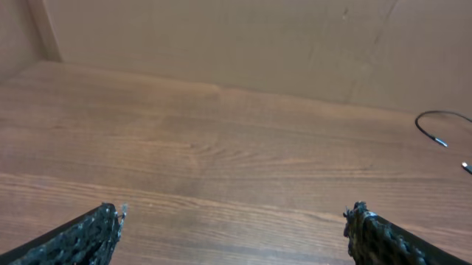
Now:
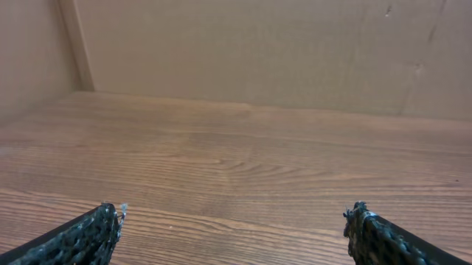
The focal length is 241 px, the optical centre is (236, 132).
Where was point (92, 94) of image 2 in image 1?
[59, 66]
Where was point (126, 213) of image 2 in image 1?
[112, 193]
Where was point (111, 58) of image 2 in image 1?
[79, 30]
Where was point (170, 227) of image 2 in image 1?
[150, 204]
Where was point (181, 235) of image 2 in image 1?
[159, 211]
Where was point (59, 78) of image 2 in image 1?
[20, 47]
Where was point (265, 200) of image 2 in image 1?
[227, 182]
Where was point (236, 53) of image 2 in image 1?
[207, 38]
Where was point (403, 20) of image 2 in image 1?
[357, 24]
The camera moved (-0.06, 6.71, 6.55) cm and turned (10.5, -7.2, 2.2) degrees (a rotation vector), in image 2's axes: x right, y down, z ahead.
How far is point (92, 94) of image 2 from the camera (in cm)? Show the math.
Same point in image 1: (59, 66)
Lens distortion: small
Corrected for the turn = (59, 66) rotated by (-10.5, 7.2, -2.2) degrees = (105, 120)
Parallax in y = 120 - 94 = 26 px
Pixels from centre = 120 - 132 = -12 px
Depth = (focal length * move down - pixels from centre * move ahead) / parallax = (241 * 6.71 - (-12) * 6.55) / 26 = (1617.11 - (-78.6)) / 26 = 1695.71 / 26 = 65.2 cm
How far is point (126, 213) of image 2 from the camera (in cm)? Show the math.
Same point in image 1: (112, 193)
Lens distortion: small
Corrected for the turn = (112, 193) rotated by (-10.5, 7.2, -2.2) degrees = (145, 242)
Parallax in y = 242 - 213 = 29 px
Pixels from centre = 242 - 132 = 110 px
Depth = (focal length * move down - pixels from centre * move ahead) / parallax = (241 * 6.71 - 110 * 6.55) / 29 = (1617.11 - 720.5) / 29 = 896.61 / 29 = 30.9 cm
